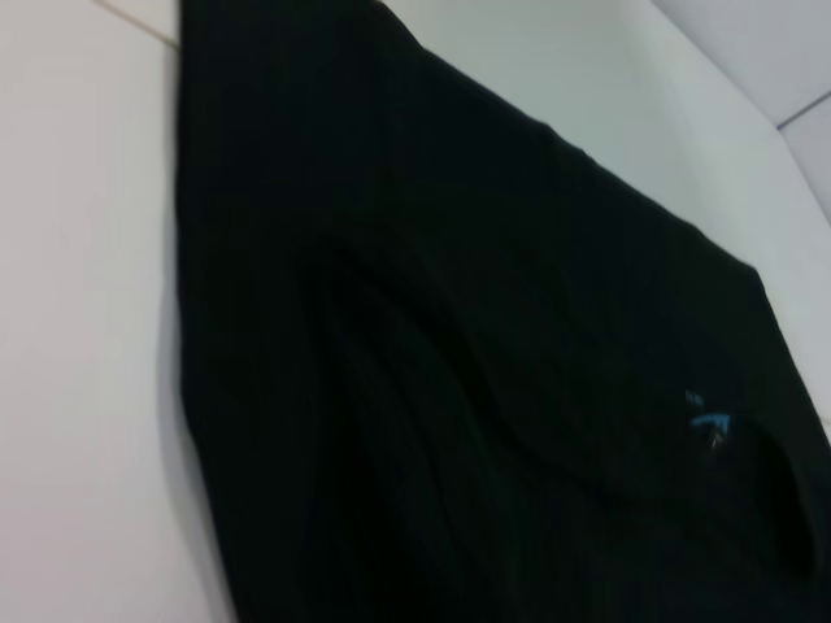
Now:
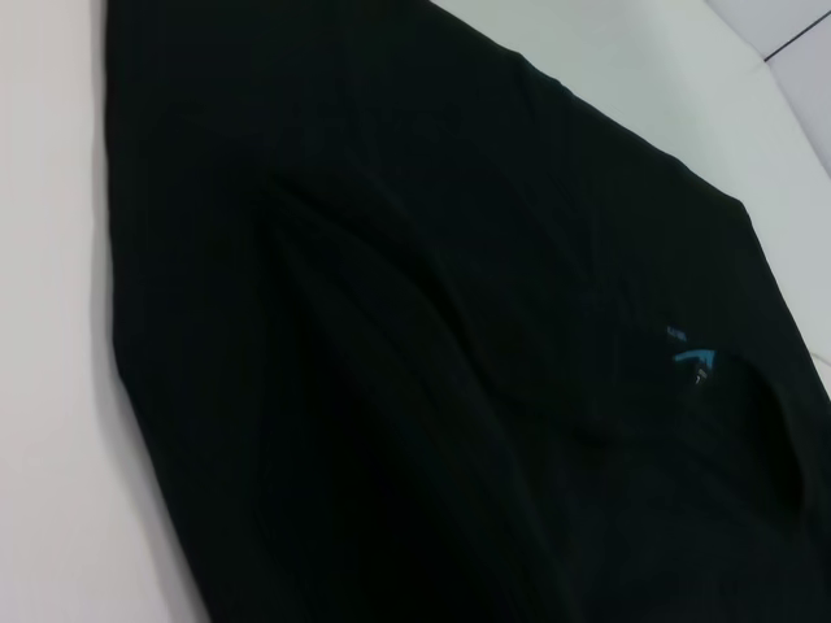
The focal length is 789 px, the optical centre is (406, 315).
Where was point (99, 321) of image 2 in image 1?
[167, 374]
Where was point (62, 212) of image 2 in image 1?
[137, 272]
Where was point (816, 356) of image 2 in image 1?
[826, 422]
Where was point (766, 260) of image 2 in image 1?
[779, 326]
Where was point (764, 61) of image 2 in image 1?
[777, 129]
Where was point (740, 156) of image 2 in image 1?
[754, 223]
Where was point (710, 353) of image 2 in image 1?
[726, 418]
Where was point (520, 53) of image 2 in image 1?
[547, 124]
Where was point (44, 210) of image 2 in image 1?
[121, 270]
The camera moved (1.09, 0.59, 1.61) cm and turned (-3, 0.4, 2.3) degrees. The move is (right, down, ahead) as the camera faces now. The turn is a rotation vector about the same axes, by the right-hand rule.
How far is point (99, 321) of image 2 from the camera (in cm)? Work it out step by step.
In image 1: (167, 374)
Lens distortion: small
With the camera's turn undone = (167, 374) rotated by (3, -0.4, -2.3) degrees = (163, 342)
Disparity in x = 163 - 99 = 64 px
Pixels from centre = 163 - 406 = -243 px
Depth = (focal length · move right - pixels from centre · move ahead) / disparity = (789 · 1.09 - (-243) · 1.61) / 64 = (860.01 - (-391.23)) / 64 = 1251.24 / 64 = 19.6 cm
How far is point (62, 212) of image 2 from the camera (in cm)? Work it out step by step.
In image 1: (137, 272)
Lens distortion: small
With the camera's turn undone = (137, 272) rotated by (3, -0.4, -2.3) degrees = (127, 241)
Disparity in x = 127 - 62 = 65 px
Pixels from centre = 127 - 406 = -279 px
Depth = (focal length · move right - pixels from centre · move ahead) / disparity = (789 · 1.09 - (-279) · 1.61) / 65 = (860.01 - (-449.19)) / 65 = 1309.2 / 65 = 20.1 cm
